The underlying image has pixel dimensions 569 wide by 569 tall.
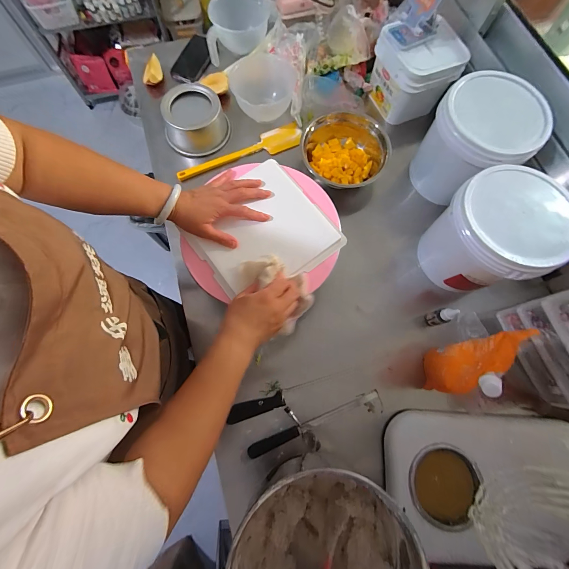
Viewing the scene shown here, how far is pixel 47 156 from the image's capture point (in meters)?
0.363

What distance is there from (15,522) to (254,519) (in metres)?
0.370

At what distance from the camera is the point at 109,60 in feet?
4.651

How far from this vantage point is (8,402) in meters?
0.192

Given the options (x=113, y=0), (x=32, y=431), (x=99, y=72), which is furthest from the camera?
(x=99, y=72)

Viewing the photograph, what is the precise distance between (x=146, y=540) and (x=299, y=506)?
261mm

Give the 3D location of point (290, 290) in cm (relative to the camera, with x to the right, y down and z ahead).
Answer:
(1.0, 1.0, 45.3)

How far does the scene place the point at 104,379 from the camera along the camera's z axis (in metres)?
0.265

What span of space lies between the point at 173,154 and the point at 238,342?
560 millimetres

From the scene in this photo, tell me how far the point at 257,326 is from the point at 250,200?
243mm

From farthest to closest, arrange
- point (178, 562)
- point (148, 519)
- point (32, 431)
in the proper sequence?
point (178, 562)
point (148, 519)
point (32, 431)

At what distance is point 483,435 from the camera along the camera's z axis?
532 millimetres

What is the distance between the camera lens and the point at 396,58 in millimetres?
642

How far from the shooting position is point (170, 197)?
18.53 inches

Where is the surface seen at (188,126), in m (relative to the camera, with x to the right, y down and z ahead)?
(-0.216, -0.357, 0.649)

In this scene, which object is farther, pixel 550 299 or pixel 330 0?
pixel 330 0

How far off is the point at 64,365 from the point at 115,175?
29.1cm

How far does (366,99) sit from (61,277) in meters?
0.857

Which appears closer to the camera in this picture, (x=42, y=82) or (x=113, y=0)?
(x=113, y=0)

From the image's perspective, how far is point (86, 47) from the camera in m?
1.376

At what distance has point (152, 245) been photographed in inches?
54.30

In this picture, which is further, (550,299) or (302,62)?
(302,62)

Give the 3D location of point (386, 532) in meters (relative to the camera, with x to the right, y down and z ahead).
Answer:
(0.149, 0.362, 0.421)
